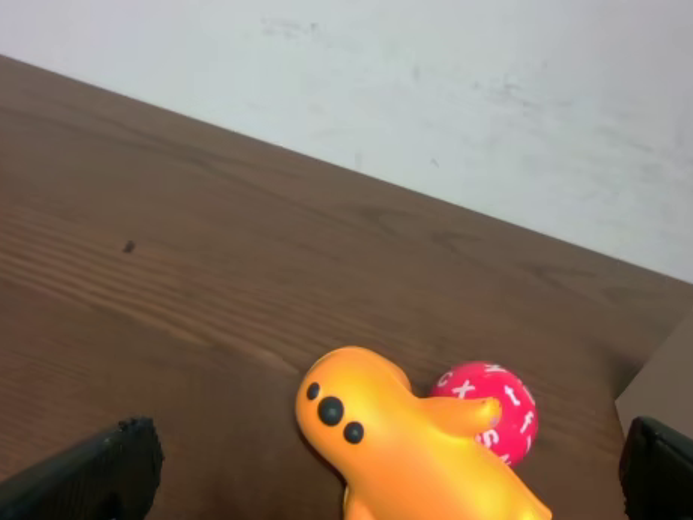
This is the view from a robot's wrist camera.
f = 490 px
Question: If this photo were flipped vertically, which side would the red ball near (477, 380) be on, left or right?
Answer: right

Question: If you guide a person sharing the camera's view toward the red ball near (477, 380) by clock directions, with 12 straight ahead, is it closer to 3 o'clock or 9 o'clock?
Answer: 3 o'clock

